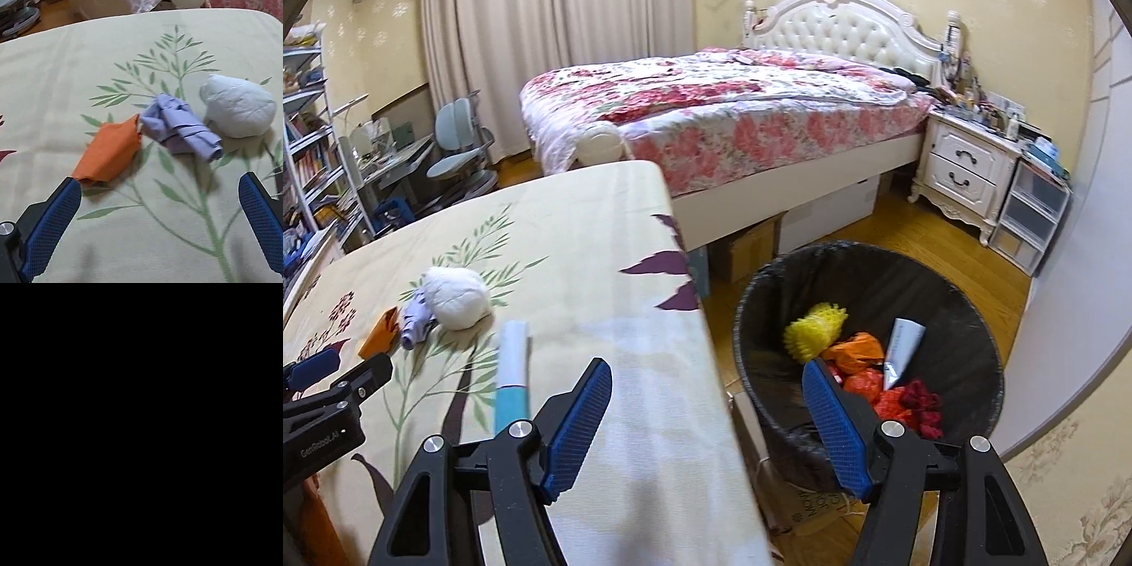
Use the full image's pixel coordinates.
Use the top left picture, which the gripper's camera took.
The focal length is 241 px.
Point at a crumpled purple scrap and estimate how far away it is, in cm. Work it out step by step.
Location: (181, 129)
Opposite edges: (169, 151), (195, 114)
Apparent size = √((195 − 169)² + (151 − 114)²) = 45 px
Real size ≈ 3.2 cm
Depth = focal length × real size ÷ apparent size = 241 × 3.2 ÷ 45 = 17.1 cm
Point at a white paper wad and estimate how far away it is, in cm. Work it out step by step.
Location: (238, 111)
Opposite edges: (230, 138), (242, 78)
Apparent size = √((242 − 230)² + (138 − 78)²) = 61 px
Real size ≈ 4.4 cm
Depth = focal length × real size ÷ apparent size = 241 × 4.4 ÷ 61 = 17.4 cm
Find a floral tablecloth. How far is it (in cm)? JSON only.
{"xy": [7, 72], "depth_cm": 26.7}
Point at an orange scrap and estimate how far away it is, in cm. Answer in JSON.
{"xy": [111, 152], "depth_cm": 14.9}
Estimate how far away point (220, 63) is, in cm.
24.8
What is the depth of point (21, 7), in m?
1.987
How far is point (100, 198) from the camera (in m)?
0.147
